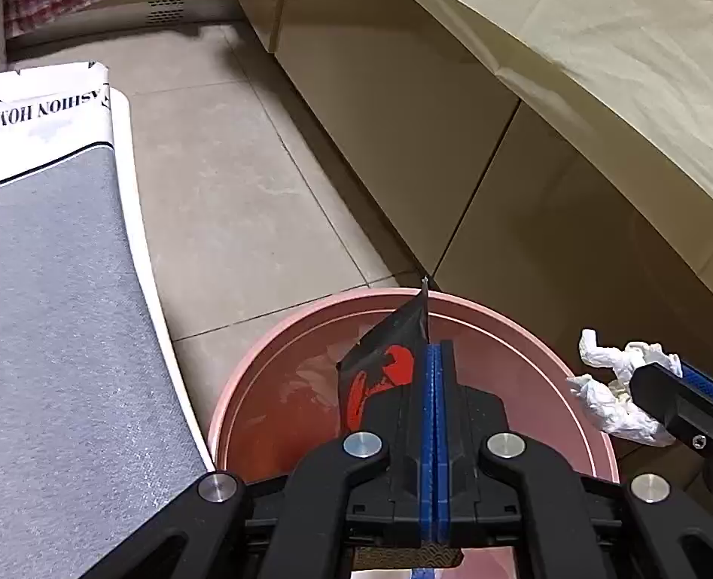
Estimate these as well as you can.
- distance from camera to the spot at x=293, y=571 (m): 0.055
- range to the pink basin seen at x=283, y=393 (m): 0.312
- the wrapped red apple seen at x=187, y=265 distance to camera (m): Not in this picture
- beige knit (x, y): No beige knit in this image
